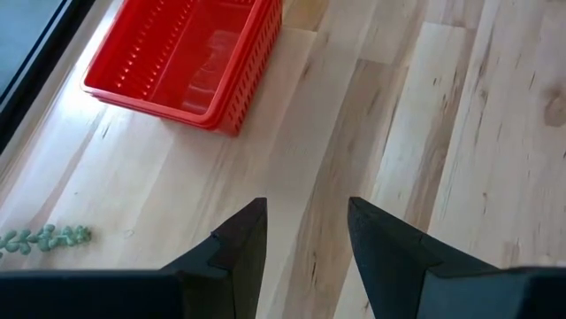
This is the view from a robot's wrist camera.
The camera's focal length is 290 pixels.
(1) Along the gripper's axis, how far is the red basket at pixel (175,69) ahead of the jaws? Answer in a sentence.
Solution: In the gripper's forward direction, the gap from the tips to the red basket measures 18.4 centimetres.
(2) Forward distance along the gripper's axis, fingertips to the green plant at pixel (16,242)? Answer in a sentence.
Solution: For the fingertips to be even with the green plant, the arm must advance 11.4 centimetres.
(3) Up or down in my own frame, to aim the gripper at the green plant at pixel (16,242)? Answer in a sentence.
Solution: For pointing at the green plant at pixel (16,242), the required vertical shift in the end effector's frame is down.
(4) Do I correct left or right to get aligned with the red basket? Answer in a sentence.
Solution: The red basket lies to the gripper's left.
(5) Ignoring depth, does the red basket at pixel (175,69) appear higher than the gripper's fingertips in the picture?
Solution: Yes.
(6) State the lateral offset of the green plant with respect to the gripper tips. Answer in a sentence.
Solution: I need to move sideways to line up with the green plant, and the move is 24.8 centimetres left.
